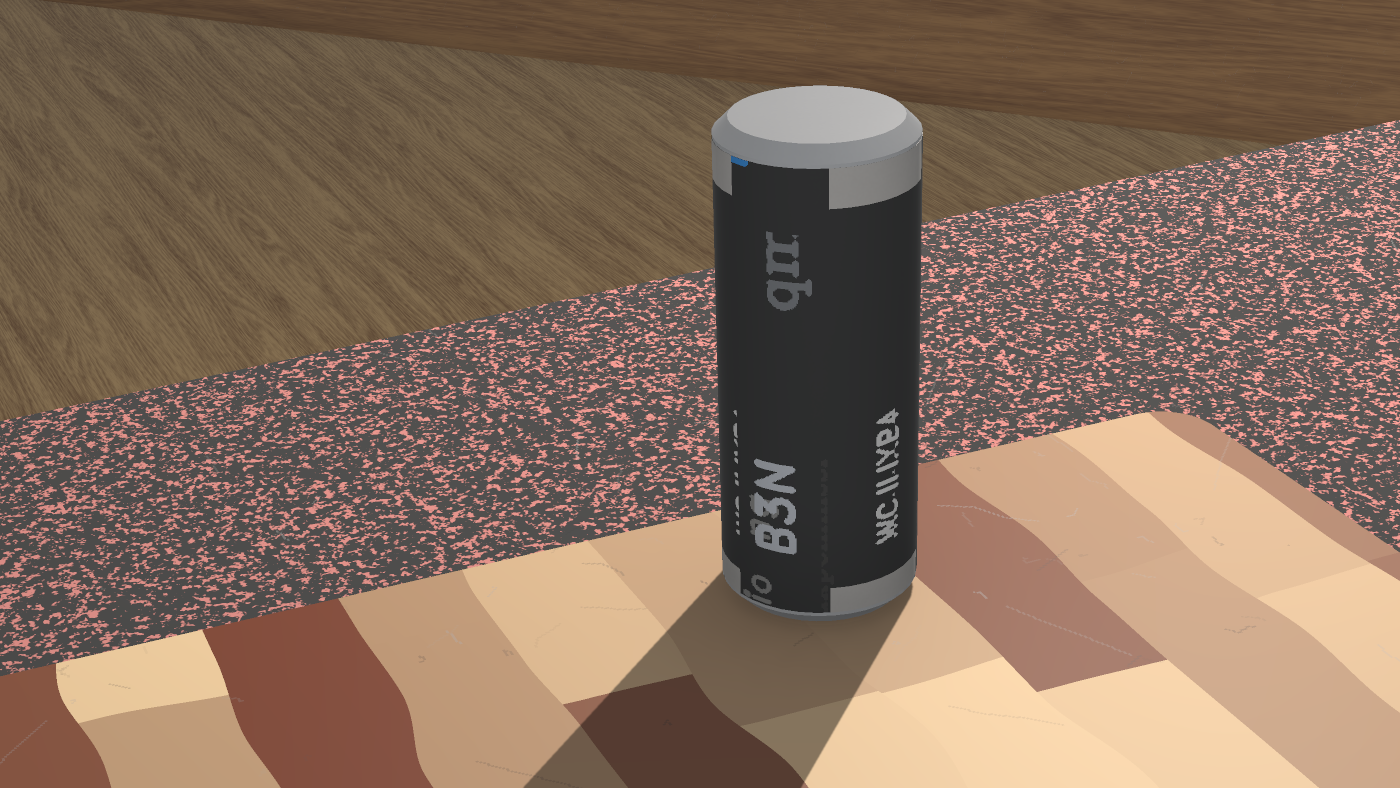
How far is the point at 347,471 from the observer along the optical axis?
2.385 ft

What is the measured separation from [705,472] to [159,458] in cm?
17.0

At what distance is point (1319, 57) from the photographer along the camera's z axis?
3.647 metres

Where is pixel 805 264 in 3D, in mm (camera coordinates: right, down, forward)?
(26, -32, 587)

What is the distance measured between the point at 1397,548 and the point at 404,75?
11.891ft

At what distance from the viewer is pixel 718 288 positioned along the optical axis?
61.0cm

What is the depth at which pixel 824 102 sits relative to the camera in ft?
1.986

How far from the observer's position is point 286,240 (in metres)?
3.473

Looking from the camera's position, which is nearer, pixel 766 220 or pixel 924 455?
pixel 766 220

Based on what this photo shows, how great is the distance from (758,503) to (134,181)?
3243 mm

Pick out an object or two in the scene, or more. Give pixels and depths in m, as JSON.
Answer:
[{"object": "can", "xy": [818, 347], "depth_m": 0.596}]

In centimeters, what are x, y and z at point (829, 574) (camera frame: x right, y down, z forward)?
(3.4, 4.7, 62.4)

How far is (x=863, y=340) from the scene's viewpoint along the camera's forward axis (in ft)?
1.960

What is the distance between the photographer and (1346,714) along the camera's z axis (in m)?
0.588

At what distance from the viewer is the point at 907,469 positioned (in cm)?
62.5

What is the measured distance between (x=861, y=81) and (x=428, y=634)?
3.423m

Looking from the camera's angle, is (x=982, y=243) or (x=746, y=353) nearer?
(x=746, y=353)
